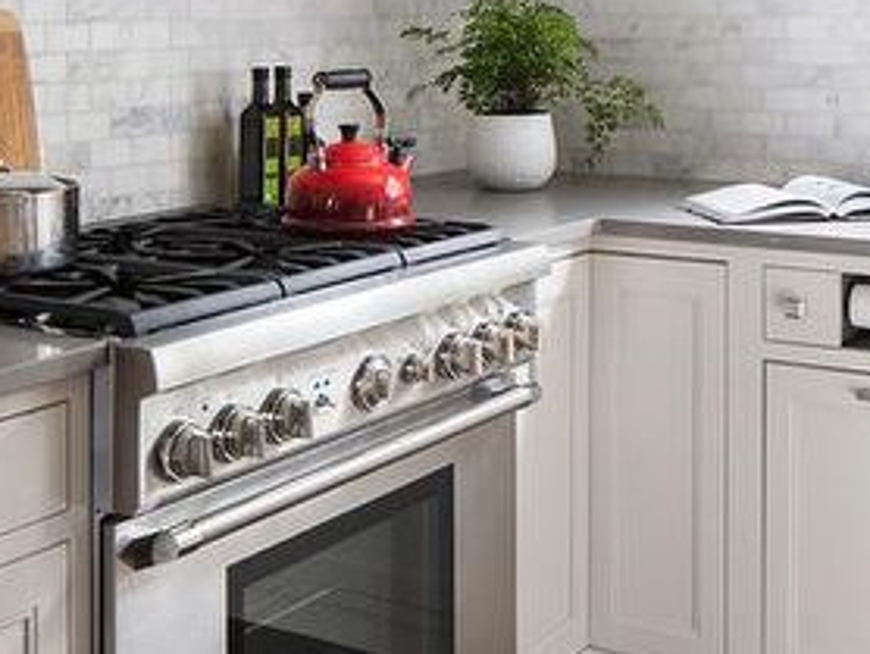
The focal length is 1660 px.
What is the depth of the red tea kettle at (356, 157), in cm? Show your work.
Opposite edges: (349, 68), (349, 230)
Actual size ≈ 27.0 cm
Size in the image = 230 - 68 = 162 px
Distance from the camera = focal length * actual size / size in the image = 1660 * 27.0 / 162 = 276.7 cm
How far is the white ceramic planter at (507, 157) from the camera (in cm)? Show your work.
Opposite edges: (468, 151), (557, 151)
Actual size ≈ 18.7 cm
Size in the image = 557 - 468 = 89 px
Distance from the camera = focal length * actual size / size in the image = 1660 * 18.7 / 89 = 348.8 cm
